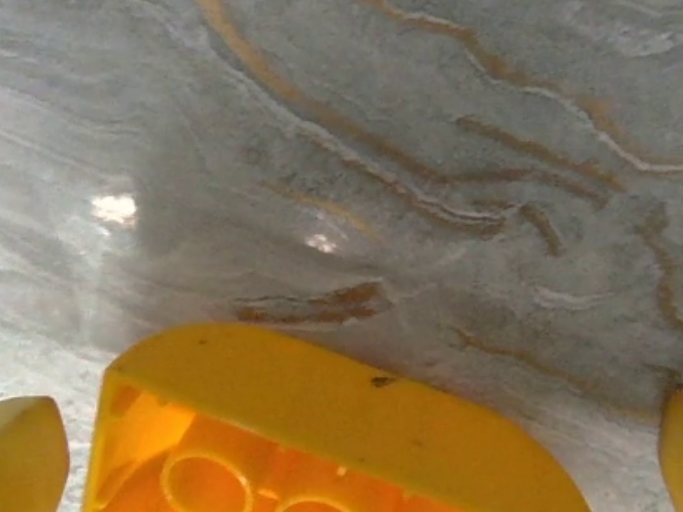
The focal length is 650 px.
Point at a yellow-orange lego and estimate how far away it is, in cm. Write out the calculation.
Location: (258, 454)
Opposite edges: (93, 451), (545, 451)
Span in the image = 545 - 93 = 452 px
Real span ~ 6.1 cm
Distance from the camera = focal length * real span / span in the image = 650 * 6.1 / 452 = 8.8 cm
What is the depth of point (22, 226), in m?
0.103
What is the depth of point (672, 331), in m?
0.089
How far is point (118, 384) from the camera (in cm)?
8.1
